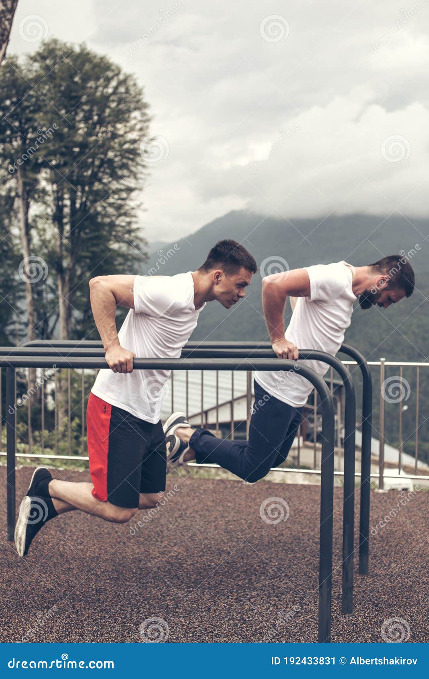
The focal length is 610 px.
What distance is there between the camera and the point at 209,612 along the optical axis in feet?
9.20

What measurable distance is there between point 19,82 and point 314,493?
86.9ft

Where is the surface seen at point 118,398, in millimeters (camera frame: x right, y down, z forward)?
(-433, 266, 2770)

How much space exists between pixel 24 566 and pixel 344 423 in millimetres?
1883

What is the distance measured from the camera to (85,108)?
2744 centimetres

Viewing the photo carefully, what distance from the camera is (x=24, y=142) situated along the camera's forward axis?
26.4 meters

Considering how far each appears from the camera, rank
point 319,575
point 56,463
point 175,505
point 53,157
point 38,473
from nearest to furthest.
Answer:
1. point 319,575
2. point 38,473
3. point 175,505
4. point 56,463
5. point 53,157

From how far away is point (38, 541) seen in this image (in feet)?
12.1

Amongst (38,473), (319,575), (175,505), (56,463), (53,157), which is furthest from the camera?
(53,157)

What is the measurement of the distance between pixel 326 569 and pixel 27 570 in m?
1.66

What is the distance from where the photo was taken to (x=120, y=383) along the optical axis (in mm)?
2789

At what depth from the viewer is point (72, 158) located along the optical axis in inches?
1041

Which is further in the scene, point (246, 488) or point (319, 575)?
point (246, 488)

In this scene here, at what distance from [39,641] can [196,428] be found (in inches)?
52.8

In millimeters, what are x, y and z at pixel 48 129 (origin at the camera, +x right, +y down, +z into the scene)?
(-6923, -8738, 25469)

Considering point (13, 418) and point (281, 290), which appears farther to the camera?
point (13, 418)

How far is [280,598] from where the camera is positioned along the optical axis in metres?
2.97

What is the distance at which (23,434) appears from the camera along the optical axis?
54.5 ft

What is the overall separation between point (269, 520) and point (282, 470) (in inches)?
44.4

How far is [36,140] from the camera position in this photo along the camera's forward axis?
85.0ft

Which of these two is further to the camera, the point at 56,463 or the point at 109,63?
the point at 109,63

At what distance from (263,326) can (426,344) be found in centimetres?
1645

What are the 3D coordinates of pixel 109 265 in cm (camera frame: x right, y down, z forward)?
(-457, -323, 2667)
